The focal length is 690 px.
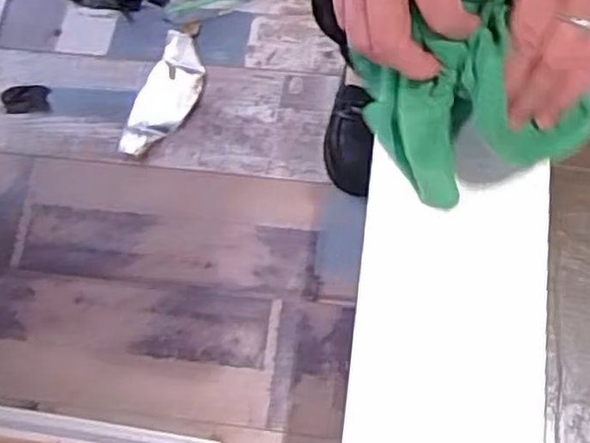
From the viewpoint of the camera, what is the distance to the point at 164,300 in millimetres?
929

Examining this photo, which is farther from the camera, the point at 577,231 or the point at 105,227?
the point at 105,227

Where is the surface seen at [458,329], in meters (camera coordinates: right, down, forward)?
(0.105, 0.068, 0.439)

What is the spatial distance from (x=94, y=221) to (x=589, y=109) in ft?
2.43

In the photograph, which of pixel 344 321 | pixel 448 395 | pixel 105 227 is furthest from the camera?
pixel 105 227

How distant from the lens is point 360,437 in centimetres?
42.2

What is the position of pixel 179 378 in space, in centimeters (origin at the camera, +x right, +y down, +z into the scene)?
(-14.5, 19.8, 90.0)

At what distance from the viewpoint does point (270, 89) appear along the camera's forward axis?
39.70 inches

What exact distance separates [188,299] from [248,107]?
290mm

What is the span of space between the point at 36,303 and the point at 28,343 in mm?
53

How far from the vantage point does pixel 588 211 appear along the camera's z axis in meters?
0.44

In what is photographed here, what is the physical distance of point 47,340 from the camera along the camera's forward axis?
3.066ft

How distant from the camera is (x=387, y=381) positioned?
1.419 ft

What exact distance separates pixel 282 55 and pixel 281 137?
130mm

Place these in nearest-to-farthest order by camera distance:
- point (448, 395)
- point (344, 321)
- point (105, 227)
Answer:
point (448, 395)
point (344, 321)
point (105, 227)

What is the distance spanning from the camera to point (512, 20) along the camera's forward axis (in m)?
0.37

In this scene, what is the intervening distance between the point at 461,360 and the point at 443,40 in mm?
197

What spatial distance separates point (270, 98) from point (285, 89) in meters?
0.03

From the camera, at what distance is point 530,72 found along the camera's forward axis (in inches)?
14.61

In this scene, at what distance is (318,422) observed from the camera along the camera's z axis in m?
0.87

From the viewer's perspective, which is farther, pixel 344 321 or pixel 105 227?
pixel 105 227

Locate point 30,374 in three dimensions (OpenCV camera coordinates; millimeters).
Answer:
(-337, 194, 915)

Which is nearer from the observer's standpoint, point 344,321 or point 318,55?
point 344,321
